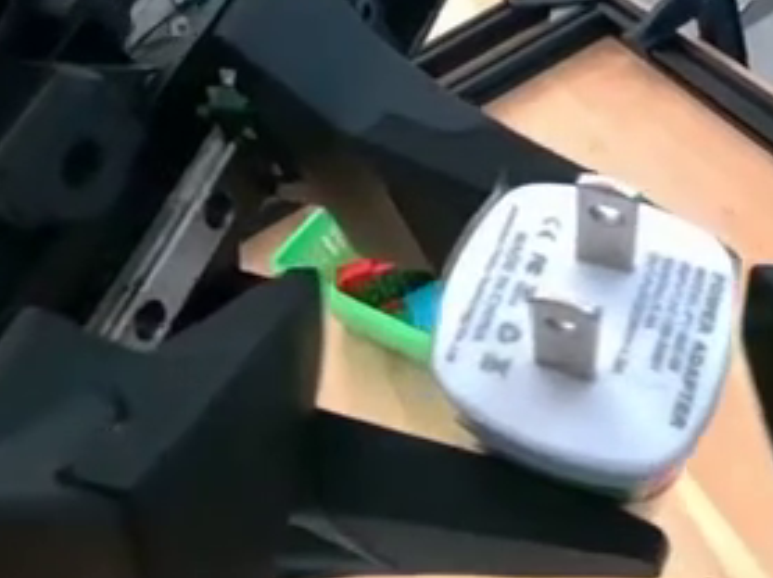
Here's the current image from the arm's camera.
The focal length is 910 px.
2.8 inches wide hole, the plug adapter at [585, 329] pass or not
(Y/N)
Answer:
Y
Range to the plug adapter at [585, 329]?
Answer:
approx. 92 millimetres
